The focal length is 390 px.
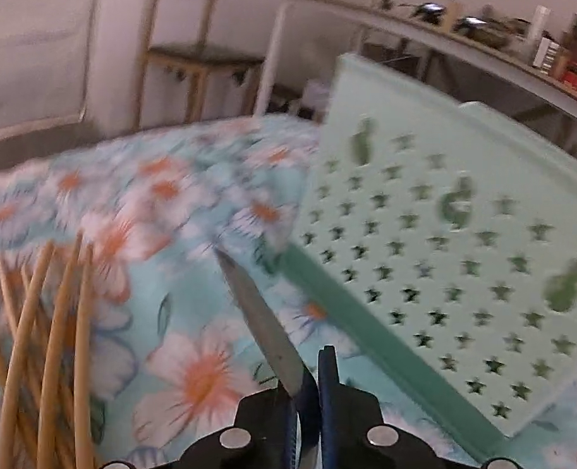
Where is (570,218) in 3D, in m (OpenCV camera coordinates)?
(0.104, -0.008, 0.117)

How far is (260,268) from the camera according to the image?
25.1cm

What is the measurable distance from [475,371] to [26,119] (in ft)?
6.223

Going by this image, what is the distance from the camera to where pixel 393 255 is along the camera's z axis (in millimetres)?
190

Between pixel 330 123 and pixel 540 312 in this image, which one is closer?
pixel 540 312

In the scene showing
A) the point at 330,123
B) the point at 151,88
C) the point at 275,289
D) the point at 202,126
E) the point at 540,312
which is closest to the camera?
the point at 540,312

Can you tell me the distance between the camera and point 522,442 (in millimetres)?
171

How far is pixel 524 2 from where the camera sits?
1.568m

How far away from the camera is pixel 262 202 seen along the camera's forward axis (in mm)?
294

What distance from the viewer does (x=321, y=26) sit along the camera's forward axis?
2.094 metres

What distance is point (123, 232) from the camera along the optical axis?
0.221 m

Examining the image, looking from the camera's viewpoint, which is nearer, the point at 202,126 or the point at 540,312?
the point at 540,312

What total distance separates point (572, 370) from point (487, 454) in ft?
0.227

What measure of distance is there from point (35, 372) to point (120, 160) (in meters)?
0.220

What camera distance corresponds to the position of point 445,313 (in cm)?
17.1

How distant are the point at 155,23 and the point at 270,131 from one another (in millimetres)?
1359

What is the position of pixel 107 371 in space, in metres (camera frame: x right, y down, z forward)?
(-0.085, 0.062, 0.158)

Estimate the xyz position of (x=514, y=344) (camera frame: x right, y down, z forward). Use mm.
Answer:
(99, 47, 145)

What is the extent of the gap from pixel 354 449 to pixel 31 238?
0.230 meters

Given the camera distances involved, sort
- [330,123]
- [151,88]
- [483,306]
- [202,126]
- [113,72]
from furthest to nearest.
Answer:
[151,88], [113,72], [202,126], [330,123], [483,306]

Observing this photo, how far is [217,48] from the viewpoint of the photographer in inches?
61.77

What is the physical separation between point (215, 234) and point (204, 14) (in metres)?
1.683

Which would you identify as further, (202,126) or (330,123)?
(202,126)
